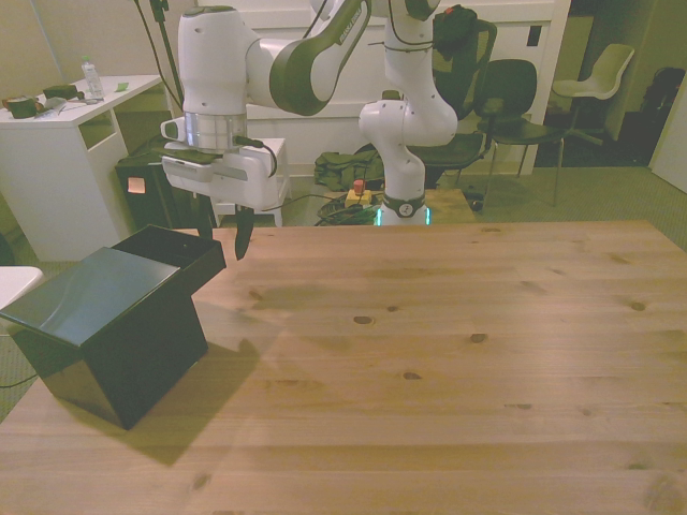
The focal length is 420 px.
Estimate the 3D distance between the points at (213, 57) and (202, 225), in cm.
26.0
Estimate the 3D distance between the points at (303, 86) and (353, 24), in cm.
15.4
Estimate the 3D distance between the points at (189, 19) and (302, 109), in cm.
17.2
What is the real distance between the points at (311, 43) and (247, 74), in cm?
10.4
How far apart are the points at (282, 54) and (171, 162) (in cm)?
24.1
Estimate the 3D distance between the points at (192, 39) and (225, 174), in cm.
17.3
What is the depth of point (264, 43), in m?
0.583
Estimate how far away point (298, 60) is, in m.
0.546
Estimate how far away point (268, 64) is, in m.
0.567
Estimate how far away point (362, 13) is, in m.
0.644
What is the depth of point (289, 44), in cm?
56.0
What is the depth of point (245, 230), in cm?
64.2
